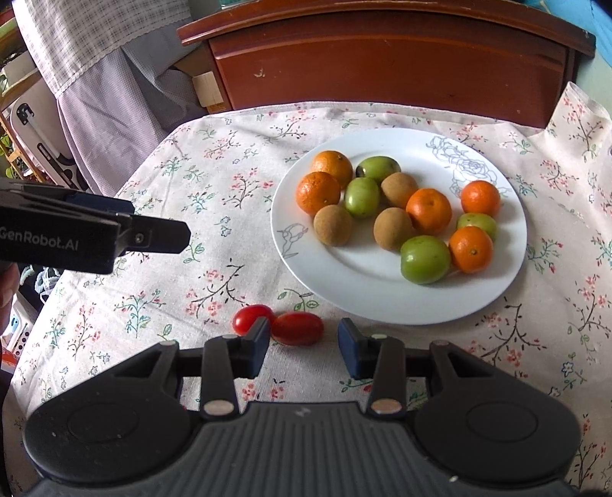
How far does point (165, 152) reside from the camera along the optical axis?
364 millimetres

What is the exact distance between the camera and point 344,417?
0.053 meters

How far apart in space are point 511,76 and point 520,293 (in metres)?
0.238

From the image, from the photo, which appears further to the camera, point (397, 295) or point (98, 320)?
point (98, 320)

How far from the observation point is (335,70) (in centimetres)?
27.5

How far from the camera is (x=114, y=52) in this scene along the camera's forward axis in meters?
0.339

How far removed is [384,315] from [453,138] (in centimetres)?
22.3

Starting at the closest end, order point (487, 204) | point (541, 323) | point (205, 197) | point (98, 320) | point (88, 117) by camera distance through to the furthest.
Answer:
point (541, 323) → point (487, 204) → point (98, 320) → point (205, 197) → point (88, 117)

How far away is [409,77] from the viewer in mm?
253

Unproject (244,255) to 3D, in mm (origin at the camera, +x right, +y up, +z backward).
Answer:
(-47, 1, -222)

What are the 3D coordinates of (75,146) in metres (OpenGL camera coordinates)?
(-0.551, 0.269, -0.483)

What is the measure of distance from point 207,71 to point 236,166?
357 millimetres

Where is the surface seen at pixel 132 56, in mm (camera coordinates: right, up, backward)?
(-322, 377, -360)

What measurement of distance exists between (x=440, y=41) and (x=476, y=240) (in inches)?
8.68

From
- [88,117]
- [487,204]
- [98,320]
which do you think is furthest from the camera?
[88,117]

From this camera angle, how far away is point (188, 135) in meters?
0.373

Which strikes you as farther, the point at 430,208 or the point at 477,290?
the point at 430,208

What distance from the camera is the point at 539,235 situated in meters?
0.175

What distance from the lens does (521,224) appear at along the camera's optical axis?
168mm

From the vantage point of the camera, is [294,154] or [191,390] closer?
[191,390]

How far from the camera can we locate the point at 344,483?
36 millimetres

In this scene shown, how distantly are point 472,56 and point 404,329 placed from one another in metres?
0.282

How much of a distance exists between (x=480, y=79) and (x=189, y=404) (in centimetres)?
39.5
